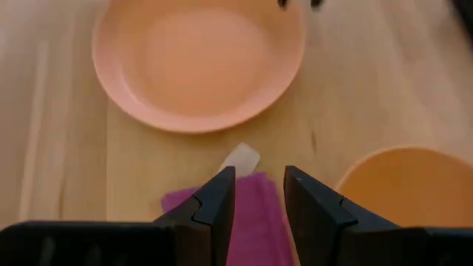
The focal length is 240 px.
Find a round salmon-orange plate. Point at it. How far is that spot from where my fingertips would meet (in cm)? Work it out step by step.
Where the fingertips would meet: pixel (260, 177), depth ≈ 11.0 cm
Round salmon-orange plate: pixel (197, 58), depth ≈ 29.5 cm
Forward = object depth - fingertip depth = 29.5 - 11.0 = 18.5 cm
Right of the fingertips ≈ -6.1 cm
Down from the fingertips ≈ -11.4 cm
Straight-line distance = √(forward² + right² + down²) = √(18.5² + (-6.1)² + (-11.4)²) = 22.6 cm
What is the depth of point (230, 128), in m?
0.273
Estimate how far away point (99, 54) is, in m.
0.272
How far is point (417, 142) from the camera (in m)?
0.266
